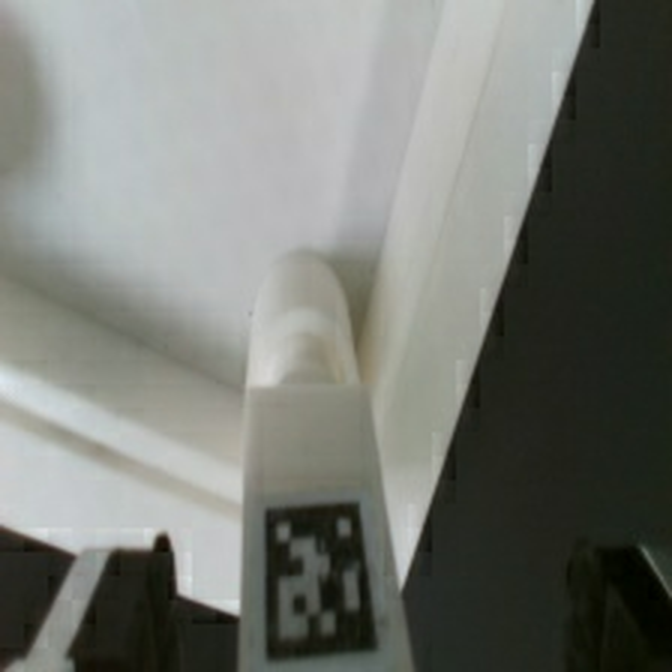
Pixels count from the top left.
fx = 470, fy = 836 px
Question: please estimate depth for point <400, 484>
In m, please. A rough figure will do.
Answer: 0.15

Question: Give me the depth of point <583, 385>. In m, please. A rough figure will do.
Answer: 0.18

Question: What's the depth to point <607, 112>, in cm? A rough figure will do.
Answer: 16

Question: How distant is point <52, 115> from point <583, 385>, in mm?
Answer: 187

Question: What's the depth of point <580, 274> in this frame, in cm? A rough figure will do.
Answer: 17

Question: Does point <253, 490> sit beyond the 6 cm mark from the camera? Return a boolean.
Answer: true

